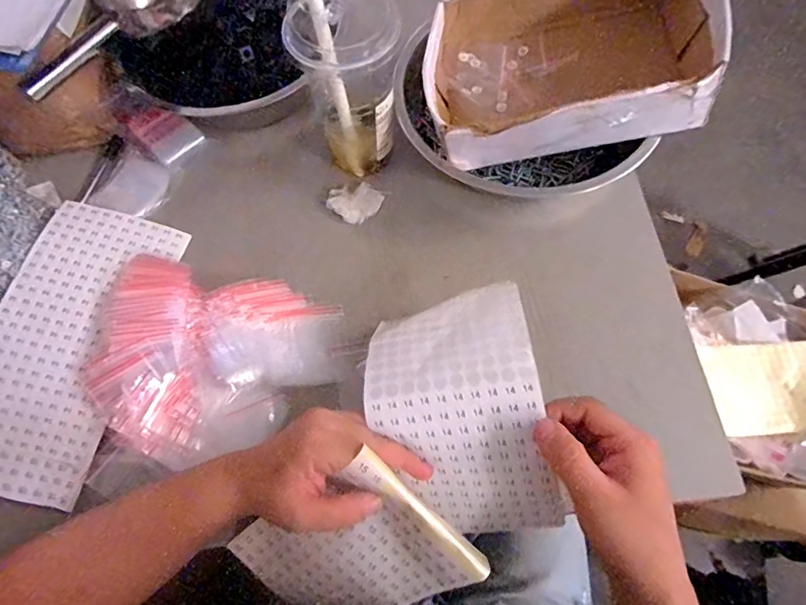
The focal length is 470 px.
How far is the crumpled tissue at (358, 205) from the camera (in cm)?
48.7
